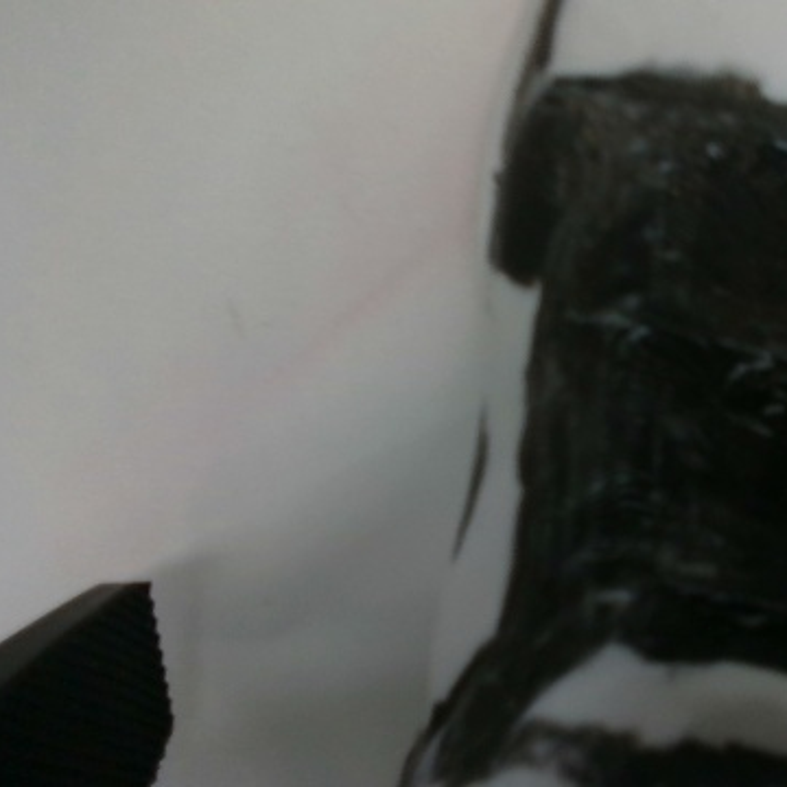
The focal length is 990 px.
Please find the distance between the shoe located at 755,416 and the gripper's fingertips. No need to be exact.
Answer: I estimate 4 cm.
